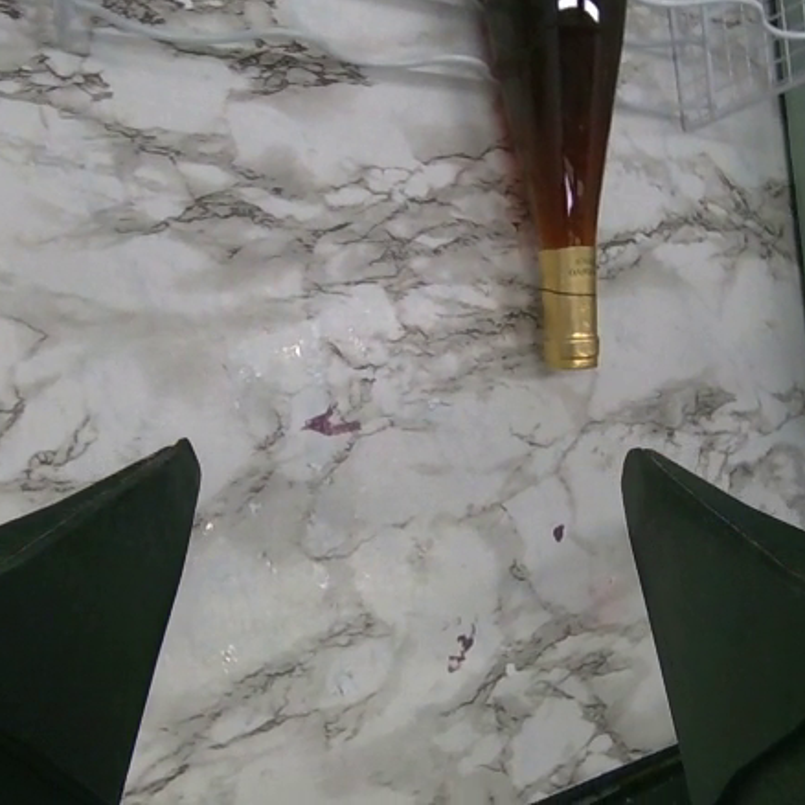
So how long's the gold foil?
=> Around 6.1 cm long.
Distance of the bottle from the lens?
=> 34.2 cm.
Along the viewing direction, how far away is the rack?
=> It's roughly 48.8 cm from the lens.
What distance separates the gold foil from the camera?
=> That's 36.5 cm.
